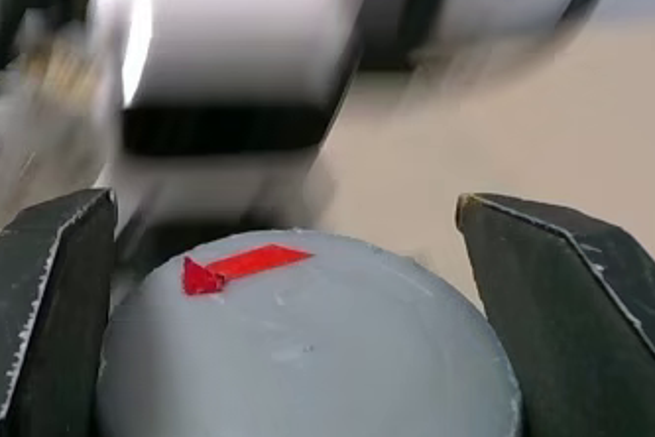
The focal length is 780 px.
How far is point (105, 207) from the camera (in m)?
0.097
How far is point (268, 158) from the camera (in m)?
0.154
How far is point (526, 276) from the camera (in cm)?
8.7
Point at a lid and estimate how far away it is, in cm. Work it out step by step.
Location: (309, 396)
Edge pixels: (97, 385), (520, 428)
Size in pixels = sqrt((520 - 97)**2 + (428 - 385)**2) = 425 px
True size ~ 4.3 cm
Distance = focal length * true size / size in pixels = 780 * 4.3 / 425 = 7.9 cm
